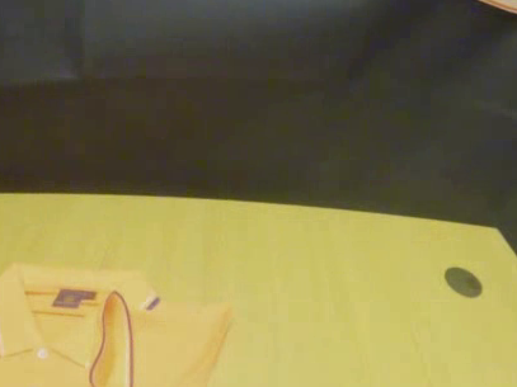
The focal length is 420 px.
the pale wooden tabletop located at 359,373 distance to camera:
33.2 cm
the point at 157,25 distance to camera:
45.0 cm
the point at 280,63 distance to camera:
48.8 cm
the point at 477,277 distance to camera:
49.2 cm
